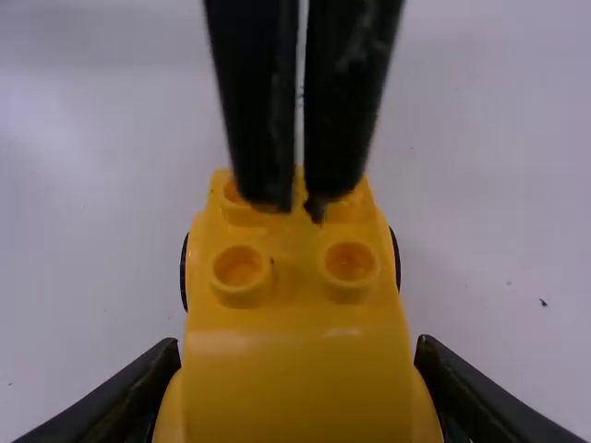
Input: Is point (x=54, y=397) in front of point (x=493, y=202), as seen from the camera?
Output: Yes.
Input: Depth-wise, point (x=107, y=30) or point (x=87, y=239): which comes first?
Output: Point (x=87, y=239) is nearer.
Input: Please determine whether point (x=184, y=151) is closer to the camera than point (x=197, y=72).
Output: Yes.
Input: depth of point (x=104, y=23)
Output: It's 25.6 cm away.
